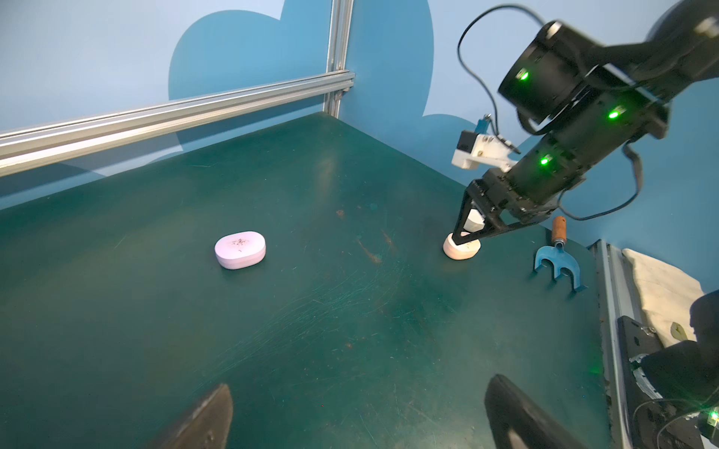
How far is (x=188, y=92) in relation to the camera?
0.422 metres

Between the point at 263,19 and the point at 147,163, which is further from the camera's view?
the point at 263,19

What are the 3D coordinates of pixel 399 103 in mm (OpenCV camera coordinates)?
(113, -337, 623)

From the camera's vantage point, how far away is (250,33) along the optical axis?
455 mm

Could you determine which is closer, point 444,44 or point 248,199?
point 248,199

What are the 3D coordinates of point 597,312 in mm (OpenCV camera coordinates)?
(388, 92, 399)

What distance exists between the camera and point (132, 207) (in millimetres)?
356

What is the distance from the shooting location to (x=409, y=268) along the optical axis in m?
0.380

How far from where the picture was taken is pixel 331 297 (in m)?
0.323

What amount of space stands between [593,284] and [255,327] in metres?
0.559

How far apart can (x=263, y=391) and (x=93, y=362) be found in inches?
6.16

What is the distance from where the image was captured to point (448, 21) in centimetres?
49.3

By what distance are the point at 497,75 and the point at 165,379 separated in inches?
26.76

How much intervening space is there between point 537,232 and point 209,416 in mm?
613

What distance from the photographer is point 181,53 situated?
389 millimetres

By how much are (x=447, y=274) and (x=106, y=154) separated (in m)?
0.539

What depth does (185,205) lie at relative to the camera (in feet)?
1.234

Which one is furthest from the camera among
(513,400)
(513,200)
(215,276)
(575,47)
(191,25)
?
(191,25)

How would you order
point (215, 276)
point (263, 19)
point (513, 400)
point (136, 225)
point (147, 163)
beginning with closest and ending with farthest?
1. point (513, 400)
2. point (215, 276)
3. point (136, 225)
4. point (147, 163)
5. point (263, 19)

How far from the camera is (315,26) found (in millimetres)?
558

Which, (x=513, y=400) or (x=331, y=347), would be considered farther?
(x=331, y=347)

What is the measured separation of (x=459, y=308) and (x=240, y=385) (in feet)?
0.921

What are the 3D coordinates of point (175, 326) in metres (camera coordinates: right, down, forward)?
(-0.186, 0.075, 0.264)
